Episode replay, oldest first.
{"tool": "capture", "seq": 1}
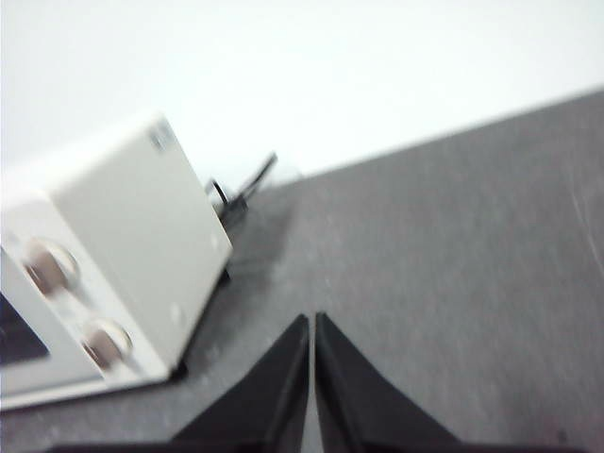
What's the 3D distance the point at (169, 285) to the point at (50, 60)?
516 mm.

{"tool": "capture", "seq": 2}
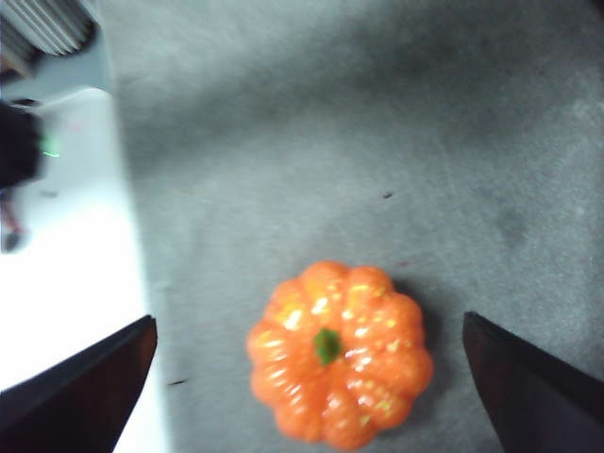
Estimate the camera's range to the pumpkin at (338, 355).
181 mm.

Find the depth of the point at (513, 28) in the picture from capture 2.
272 mm.

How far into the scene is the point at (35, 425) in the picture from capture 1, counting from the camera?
407 mm.

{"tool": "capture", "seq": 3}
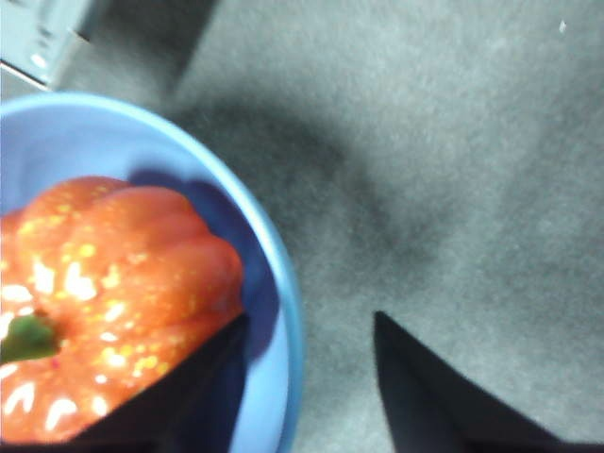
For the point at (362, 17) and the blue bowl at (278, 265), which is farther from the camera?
The point at (362, 17).

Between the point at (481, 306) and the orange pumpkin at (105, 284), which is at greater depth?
The point at (481, 306).

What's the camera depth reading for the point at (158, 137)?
119 mm.

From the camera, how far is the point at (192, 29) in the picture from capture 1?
640 mm.

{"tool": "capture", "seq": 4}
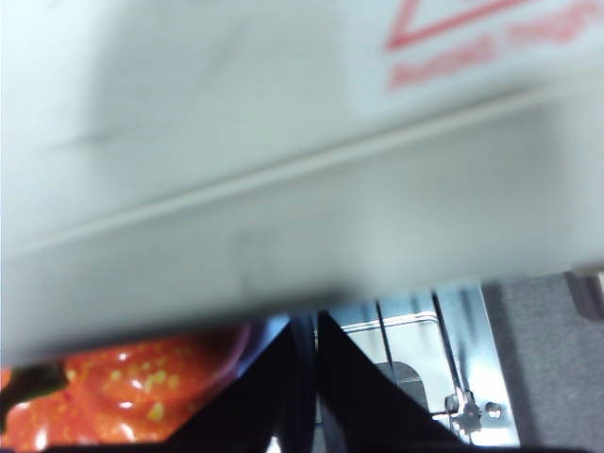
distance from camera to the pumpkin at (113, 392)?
110 mm.

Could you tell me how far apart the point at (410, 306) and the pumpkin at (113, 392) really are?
125 mm.

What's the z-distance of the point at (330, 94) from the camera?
145 mm.

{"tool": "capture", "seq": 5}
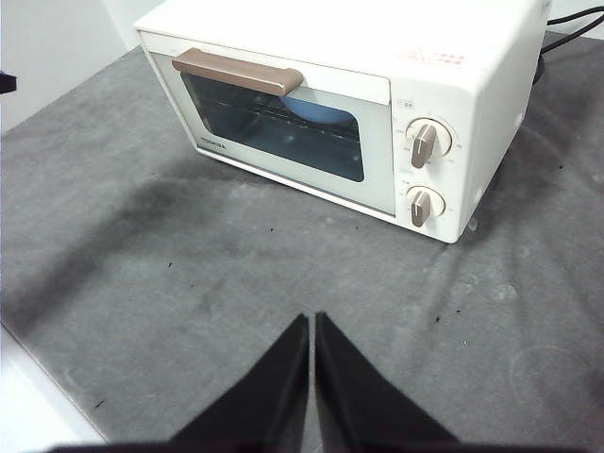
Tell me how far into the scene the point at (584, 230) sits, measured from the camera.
427 mm.

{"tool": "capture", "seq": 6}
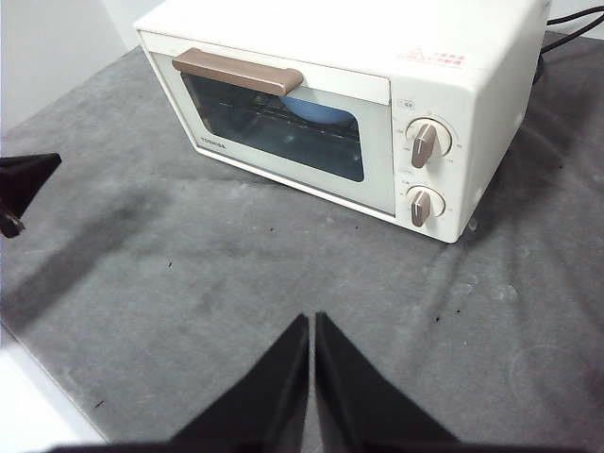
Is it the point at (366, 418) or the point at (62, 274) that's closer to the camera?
The point at (366, 418).

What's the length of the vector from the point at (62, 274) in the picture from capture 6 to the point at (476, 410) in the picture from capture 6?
471 mm.

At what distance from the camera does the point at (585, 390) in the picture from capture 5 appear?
339 mm.

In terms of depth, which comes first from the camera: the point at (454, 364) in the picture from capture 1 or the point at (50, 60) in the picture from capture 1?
The point at (454, 364) in the picture from capture 1.

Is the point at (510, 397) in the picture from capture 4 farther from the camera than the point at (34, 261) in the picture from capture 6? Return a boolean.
False

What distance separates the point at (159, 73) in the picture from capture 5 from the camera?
496 mm.

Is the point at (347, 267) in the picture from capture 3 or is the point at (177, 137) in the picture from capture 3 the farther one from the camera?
The point at (347, 267) in the picture from capture 3.

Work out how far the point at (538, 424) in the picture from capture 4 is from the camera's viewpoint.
198 mm.

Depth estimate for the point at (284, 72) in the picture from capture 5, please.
362 mm.

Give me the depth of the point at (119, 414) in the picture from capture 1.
381 mm.

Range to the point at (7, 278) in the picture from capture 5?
526 mm.

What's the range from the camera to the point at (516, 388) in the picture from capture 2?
95 mm.

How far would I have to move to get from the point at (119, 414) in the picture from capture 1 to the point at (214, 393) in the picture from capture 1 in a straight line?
94 mm.

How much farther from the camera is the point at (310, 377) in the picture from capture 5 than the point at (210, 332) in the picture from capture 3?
247 mm.

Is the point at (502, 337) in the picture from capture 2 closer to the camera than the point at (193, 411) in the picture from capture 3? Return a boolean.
False

